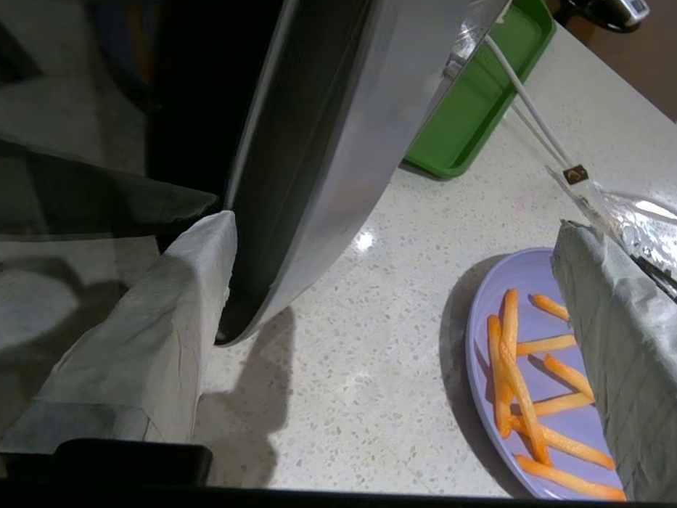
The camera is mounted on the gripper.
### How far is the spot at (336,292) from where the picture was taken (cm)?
approximately 29.2 cm

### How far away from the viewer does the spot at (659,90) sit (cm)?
approximately 151.2 cm

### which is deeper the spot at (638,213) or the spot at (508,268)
the spot at (638,213)

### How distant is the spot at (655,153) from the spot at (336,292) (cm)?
approximately 44.9 cm

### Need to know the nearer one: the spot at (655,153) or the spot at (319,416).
the spot at (319,416)

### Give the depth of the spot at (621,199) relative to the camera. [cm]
approximately 45.3 cm

